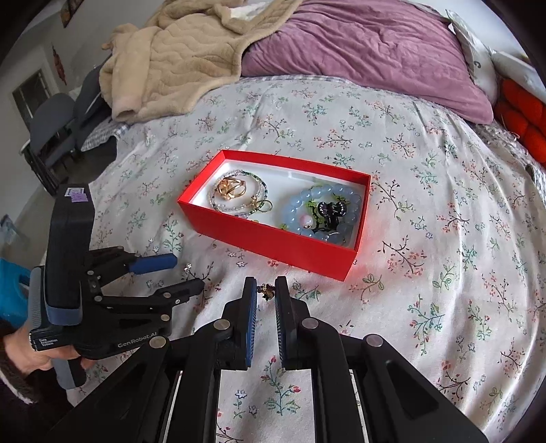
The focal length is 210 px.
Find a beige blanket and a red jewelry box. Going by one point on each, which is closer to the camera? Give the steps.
Beige blanket: at (160, 68), depth ~ 53.9 cm
Red jewelry box: at (315, 256), depth ~ 17.2 cm
Comparison: 17.2 < 53.9
Closer to the camera: red jewelry box
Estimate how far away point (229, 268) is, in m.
0.211
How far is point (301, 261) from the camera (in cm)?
19.0
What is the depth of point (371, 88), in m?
0.420
